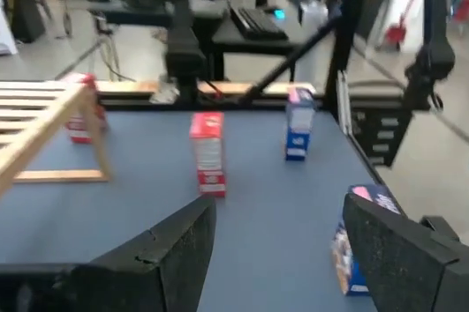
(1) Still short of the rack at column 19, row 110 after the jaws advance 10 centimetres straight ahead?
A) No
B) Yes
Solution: B
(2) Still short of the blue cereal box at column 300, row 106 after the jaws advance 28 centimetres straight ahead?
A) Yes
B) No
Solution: A
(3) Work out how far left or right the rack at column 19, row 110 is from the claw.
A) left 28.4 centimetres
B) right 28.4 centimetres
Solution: A
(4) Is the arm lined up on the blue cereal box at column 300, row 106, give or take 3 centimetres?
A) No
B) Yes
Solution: A
